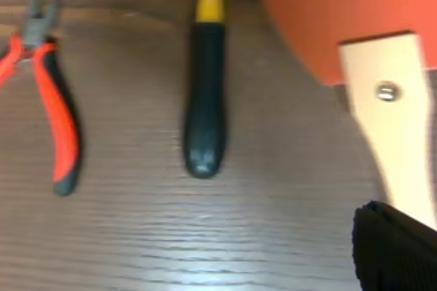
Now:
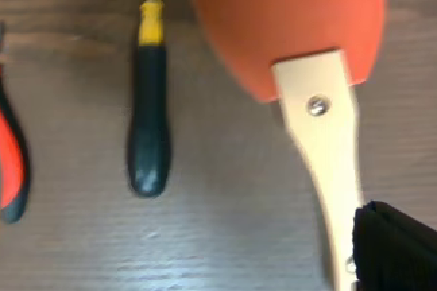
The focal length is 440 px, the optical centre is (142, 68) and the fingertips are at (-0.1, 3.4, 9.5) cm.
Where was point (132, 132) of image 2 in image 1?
[188, 111]
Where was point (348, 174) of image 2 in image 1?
[418, 165]
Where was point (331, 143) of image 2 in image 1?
[400, 132]
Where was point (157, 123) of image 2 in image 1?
[213, 103]
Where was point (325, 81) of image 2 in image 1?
[397, 66]
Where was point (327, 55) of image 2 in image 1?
[399, 39]
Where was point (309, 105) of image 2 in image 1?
[378, 91]
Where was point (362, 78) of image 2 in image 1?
out of view
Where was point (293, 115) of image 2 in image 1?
[359, 100]
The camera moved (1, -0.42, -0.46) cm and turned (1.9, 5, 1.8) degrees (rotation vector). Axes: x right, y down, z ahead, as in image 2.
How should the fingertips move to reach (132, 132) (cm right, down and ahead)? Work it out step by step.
Match in image 1: (188, 111)
Lens distortion: small
Without the rotation = (188, 111) rotated by (-1.9, -5, -1.8) degrees = (151, 125)
Shift in x = 151 − 132 = 19 px
Pixels from centre = 151 − 142 = 9 px
Depth = (focal length × move right − pixels from centre × move ahead) ÷ shift = (440 × 1 − 9 × (-0.46)) ÷ 19 = (440 − (-4.14)) ÷ 19 = 444.14 ÷ 19 = 23.4 cm
Right of the camera = (x − centre x) × depth ÷ focal length = (132 − 142) × 23.4 ÷ 440 = -0.5 cm
Down from the camera = (y − centre y) × depth ÷ focal length = (132 − 68) × 23.4 ÷ 440 = 3.4 cm
From the fingertips = (right, down, depth) − fingertips = (-0.5, 3.4, 23.4) − (-0.1, 3.4, 9.5) = (-0.4, 0.0, 13.9) cm
Between the fingers? no
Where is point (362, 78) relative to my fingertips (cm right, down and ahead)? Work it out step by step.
Match in image 1: out of view, so can't triangulate
Depth by eye ≈ 21.6 cm
Right of the camera = (x − centre x) × depth ÷ focal length = (362 − 142) × 21.6 ÷ 440 = 10.8 cm
Down from the camera = (y − centre y) × depth ÷ focal length = (78 − 68) × 21.6 ÷ 440 = 0.5 cm
From the fingertips = (right, down, depth) − fingertips = (10.8, 0.5, 21.6) − (-0.1, 3.4, 9.5) = (10.9, -2.9, 12.1) cm
Between the fingers? no
